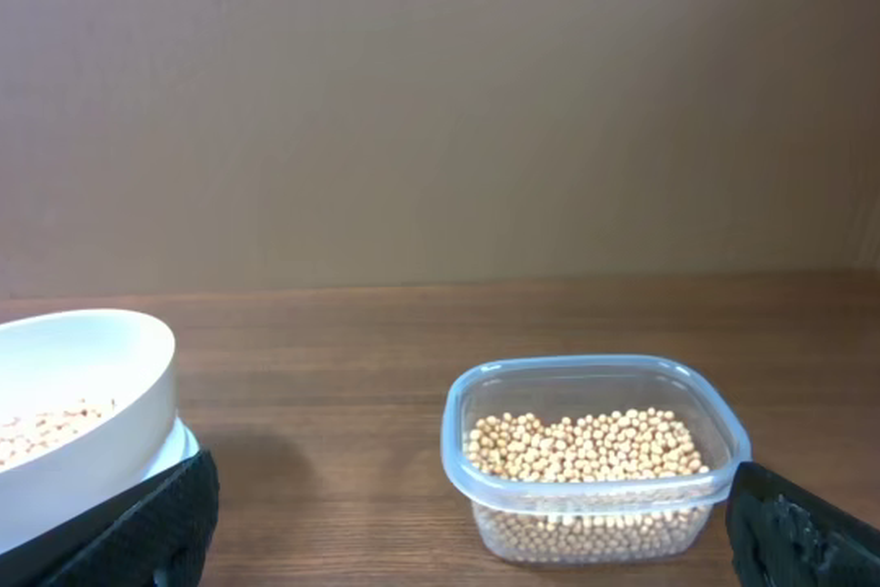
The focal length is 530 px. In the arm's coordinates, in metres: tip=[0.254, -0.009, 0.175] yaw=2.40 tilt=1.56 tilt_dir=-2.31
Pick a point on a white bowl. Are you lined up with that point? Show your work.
White bowl: at (43, 361)
Going straight down, the gripper lands: below the image
Gap right in the image ≈ -0.292 m
Gap up in the image ≈ 0.224 m
Image right, in the arm's axes = (cos(yaw), sin(yaw)) = (cos(2.40), sin(2.40)) = (-0.737, 0.675)
Image up, in the arm's axes = (-sin(yaw), cos(yaw)) = (-0.675, -0.737)
Move = gap right × image right + gap up × image up = -0.292 × (-0.737, 0.675) + 0.224 × (-0.675, -0.737) = (0.064, -0.362) m
Target = tip + move = (0.254, -0.009) + (0.064, -0.362) = (0.318, -0.371) m
Distance to move = √(0.064² + (-0.362)²) = 0.368 m
Lined up (within 0.02 m)? 0.368 ≥ 0.02, so no
